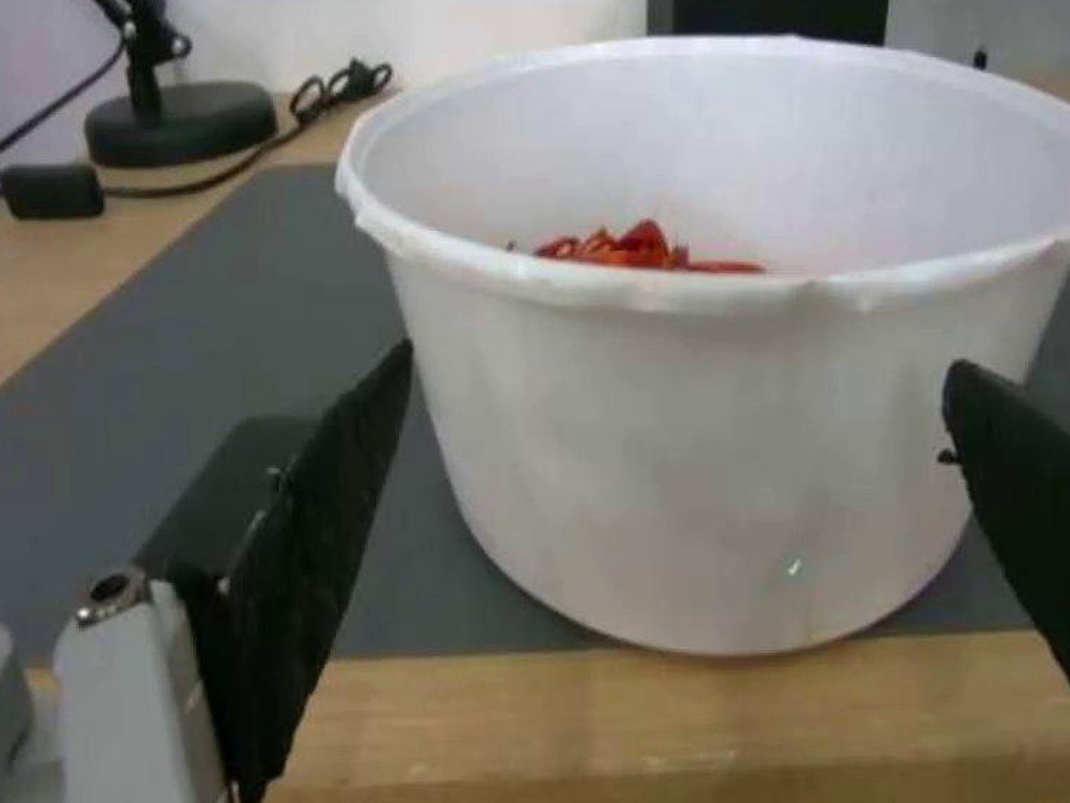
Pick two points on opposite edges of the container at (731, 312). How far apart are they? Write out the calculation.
True size ≈ 21.6 cm
Endpoints: (731, 39), (731, 653)
Size in the image = 653 - 39 = 614 px
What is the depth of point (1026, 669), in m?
0.192
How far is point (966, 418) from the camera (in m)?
0.117
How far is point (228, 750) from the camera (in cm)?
8.1
